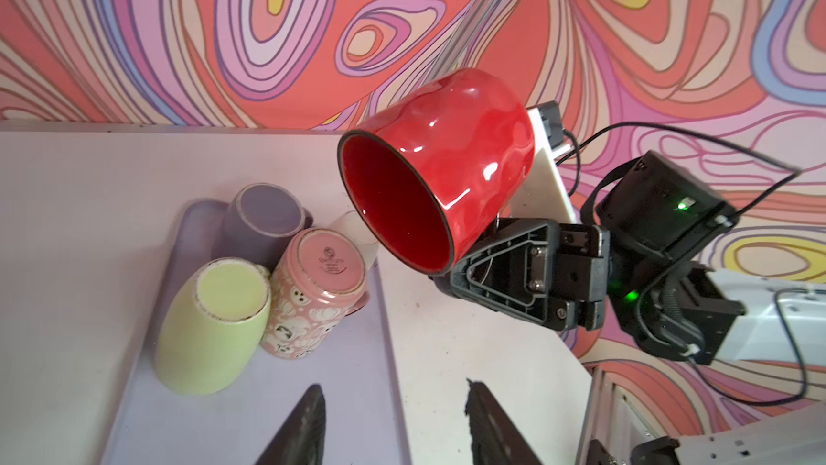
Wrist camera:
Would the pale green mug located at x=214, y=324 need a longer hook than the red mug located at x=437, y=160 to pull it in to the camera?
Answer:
Yes
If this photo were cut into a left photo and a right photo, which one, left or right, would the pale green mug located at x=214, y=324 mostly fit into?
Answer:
Left
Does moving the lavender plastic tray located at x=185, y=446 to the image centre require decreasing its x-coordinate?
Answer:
No
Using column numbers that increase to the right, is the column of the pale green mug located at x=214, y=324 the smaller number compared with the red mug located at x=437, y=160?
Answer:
Yes
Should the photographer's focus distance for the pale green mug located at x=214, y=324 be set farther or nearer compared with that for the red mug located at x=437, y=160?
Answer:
Farther
